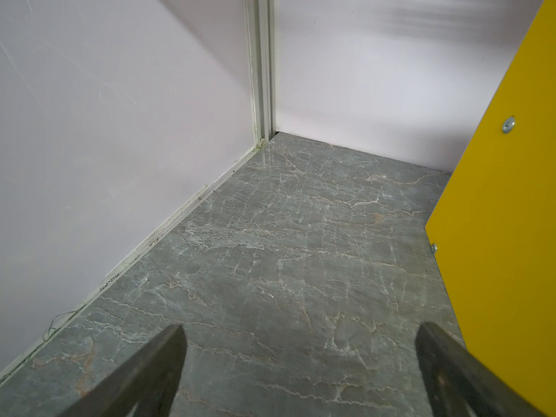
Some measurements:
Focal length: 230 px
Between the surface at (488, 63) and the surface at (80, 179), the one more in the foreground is the surface at (80, 179).
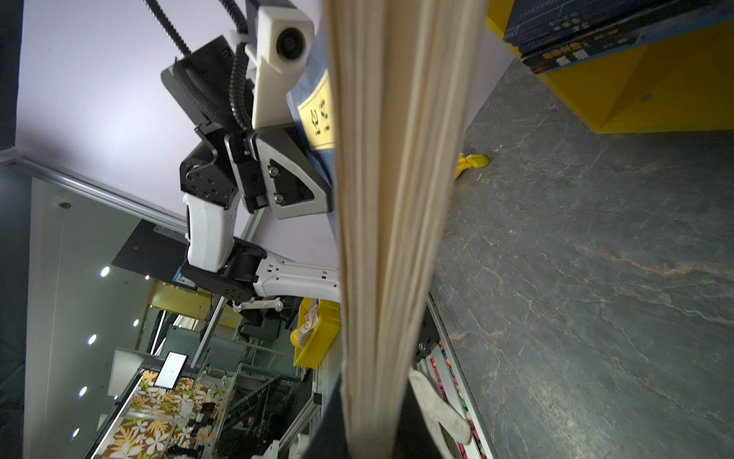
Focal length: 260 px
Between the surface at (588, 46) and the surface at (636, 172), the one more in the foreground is the surface at (588, 46).
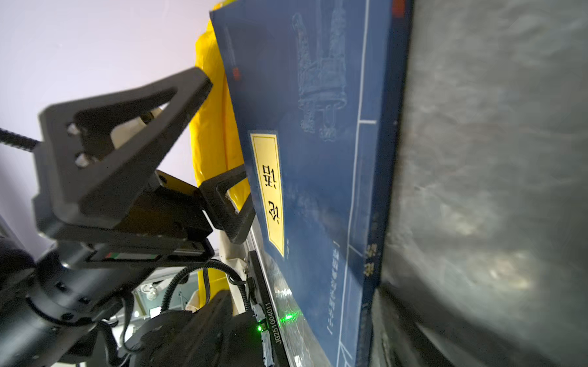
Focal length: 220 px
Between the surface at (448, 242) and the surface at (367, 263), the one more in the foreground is the surface at (448, 242).
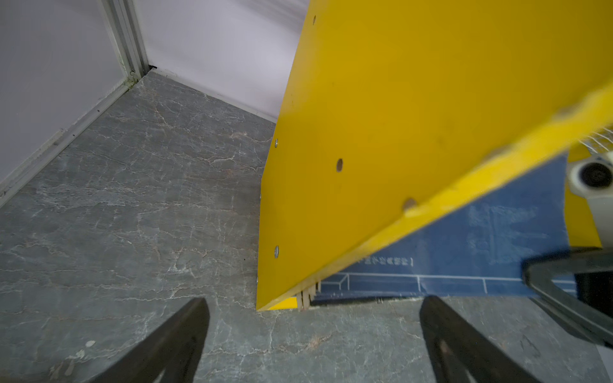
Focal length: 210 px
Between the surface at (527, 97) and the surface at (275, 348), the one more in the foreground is the surface at (527, 97).
